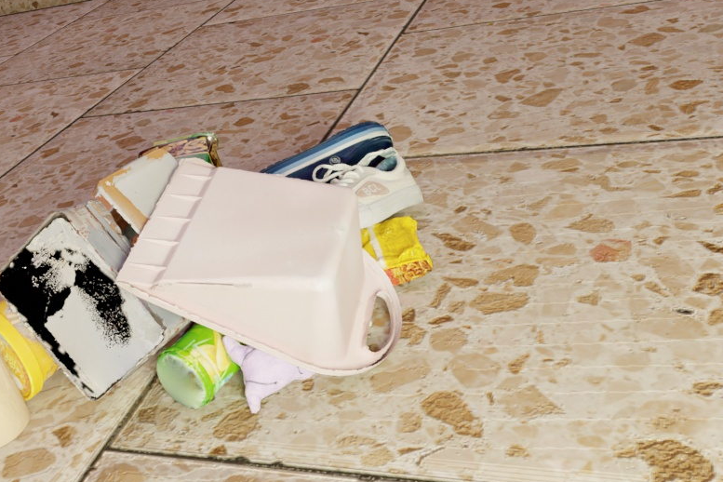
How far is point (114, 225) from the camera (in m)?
1.255
